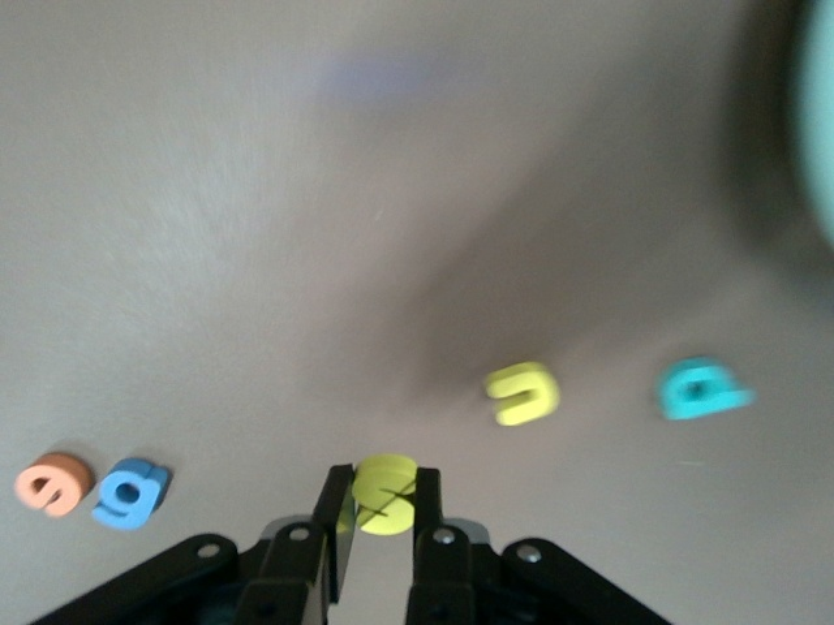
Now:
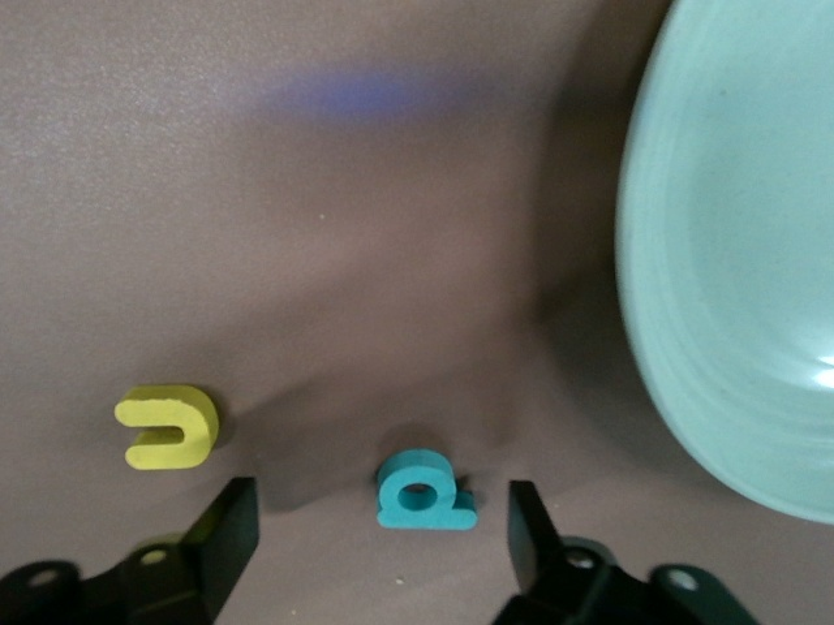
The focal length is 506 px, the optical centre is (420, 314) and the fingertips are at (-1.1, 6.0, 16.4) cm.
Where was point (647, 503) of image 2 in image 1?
out of view
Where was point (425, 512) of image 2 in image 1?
[704, 400]
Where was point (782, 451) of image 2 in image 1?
out of view
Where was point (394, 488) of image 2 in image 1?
[671, 391]
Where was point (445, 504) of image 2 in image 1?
[719, 391]
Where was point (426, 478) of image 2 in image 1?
[695, 376]
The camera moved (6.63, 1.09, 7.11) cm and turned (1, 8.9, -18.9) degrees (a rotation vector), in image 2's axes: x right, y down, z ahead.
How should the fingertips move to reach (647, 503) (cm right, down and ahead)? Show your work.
Match in image 1: out of view, so can't triangulate
Depth ≈ 17.0 cm
Right of the camera = (x - centre x) * depth / focal length = (647 - 420) * 17.0 / 506 = 7.6 cm
Down from the camera = (y - centre y) * depth / focal length = (503 - 314) * 17.0 / 506 = 6.3 cm
Offset = (right, down, depth) - fingertips = (7.6, 6.3, 17.0) - (-1.1, 6.0, 16.4) = (8.7, 0.3, 0.6) cm
Between the fingers? no
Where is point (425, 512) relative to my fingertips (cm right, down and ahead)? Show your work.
Match in image 1: (704, 400)
Lens distortion: small
Without the rotation = (704, 400) rotated by (-1, -8.9, 18.9) degrees = (570, 473)
Disparity in x = 570 - 425 = 145 px
Pixels from centre = 570 - 420 = 150 px
Depth = (focal length * move right - pixels from centre * move ahead) / disparity = (506 * 6.63 - 150 * 7.11) / 145 = (3354.78 - 1066.5) / 145 = 2288.28 / 145 = 15.8 cm
Right of the camera = (x - centre x) * depth / focal length = (425 - 420) * 15.8 / 506 = 0.2 cm
Down from the camera = (y - centre y) * depth / focal length = (512 - 314) * 15.8 / 506 = 6.2 cm
Offset = (right, down, depth) - fingertips = (0.2, 6.2, 15.8) - (-1.1, 6.0, 16.4) = (1.3, 0.2, -0.6) cm
Between the fingers? yes
